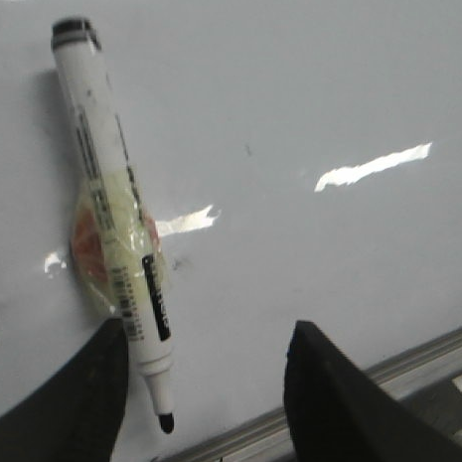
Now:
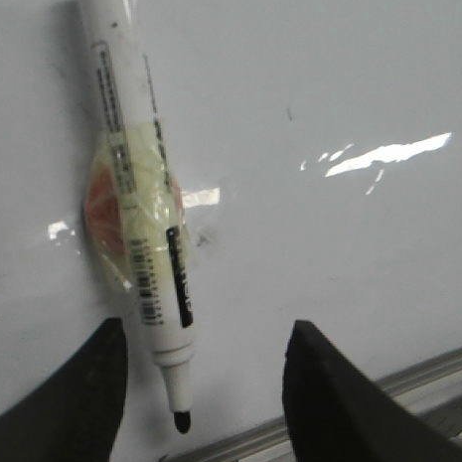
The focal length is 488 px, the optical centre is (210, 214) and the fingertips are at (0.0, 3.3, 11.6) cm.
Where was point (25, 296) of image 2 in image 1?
[23, 324]
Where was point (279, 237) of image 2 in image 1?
[248, 256]
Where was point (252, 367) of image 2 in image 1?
[230, 373]
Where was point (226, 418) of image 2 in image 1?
[209, 421]
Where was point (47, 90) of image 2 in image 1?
[34, 147]
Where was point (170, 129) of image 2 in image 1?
[143, 171]
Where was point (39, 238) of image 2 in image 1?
[33, 273]
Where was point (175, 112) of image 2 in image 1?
[146, 157]
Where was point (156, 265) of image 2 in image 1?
[134, 289]
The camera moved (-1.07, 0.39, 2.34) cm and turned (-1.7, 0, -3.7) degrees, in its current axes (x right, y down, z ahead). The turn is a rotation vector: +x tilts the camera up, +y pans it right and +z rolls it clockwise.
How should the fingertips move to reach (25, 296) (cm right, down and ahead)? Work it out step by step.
In image 1: (23, 324)
Lens distortion: small
With the camera's turn undone = (23, 324) rotated by (1.7, 0, 3.7) degrees = (18, 297)
Disparity in x = 18 − 25 = -7 px, too small to triangulate
Depth ≈ 14.4 cm
Right of the camera = (x − centre x) × depth / focal length = (25 − 210) × 14.4 / 488 = -5.5 cm
Down from the camera = (y − centre y) × depth / focal length = (296 − 214) × 14.4 / 488 = 2.4 cm
From the fingertips = (right, down, depth) − fingertips = (-5.5, 2.4, 14.4) − (0.0, 3.3, 11.6) = (-5.5, -0.9, 2.8) cm
Between the fingers? no
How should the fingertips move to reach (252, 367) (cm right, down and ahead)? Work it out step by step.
In image 1: (230, 373)
Lens distortion: small
With the camera's turn undone = (230, 373) rotated by (1.7, 0, 3.7) degrees = (220, 358)
Disparity in x = 220 − 252 = -32 px
Pixels from centre = 220 − 210 = 10 px
Depth = (focal length × move right − pixels from centre × move ahead) / disparity = (488 × (-1.07) − 10 × 2.34) / (-32) = (-522.16 − 23.4) / (-32) = -545.56 / (-32) = 17.0 cm
Right of the camera = (x − centre x) × depth / focal length = (252 − 210) × 17.0 / 488 = 1.5 cm
Down from the camera = (y − centre y) × depth / focal length = (367 − 214) × 17.0 / 488 = 5.3 cm
From the fingertips = (right, down, depth) − fingertips = (1.5, 5.3, 17.0) − (0.0, 3.3, 11.6) = (1.5, 2.0, 5.4) cm
Between the fingers? no
